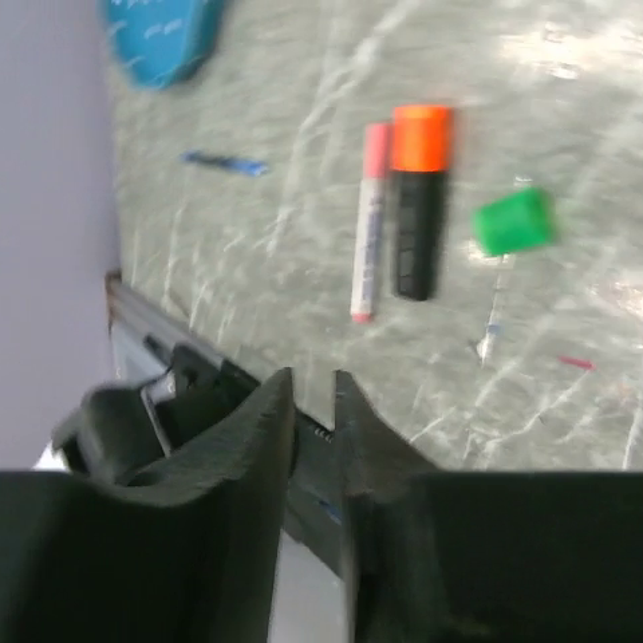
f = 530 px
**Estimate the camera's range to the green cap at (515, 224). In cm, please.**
24.4 cm

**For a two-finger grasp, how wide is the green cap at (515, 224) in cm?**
3.5 cm

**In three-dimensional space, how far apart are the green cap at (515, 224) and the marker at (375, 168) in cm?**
9.7 cm

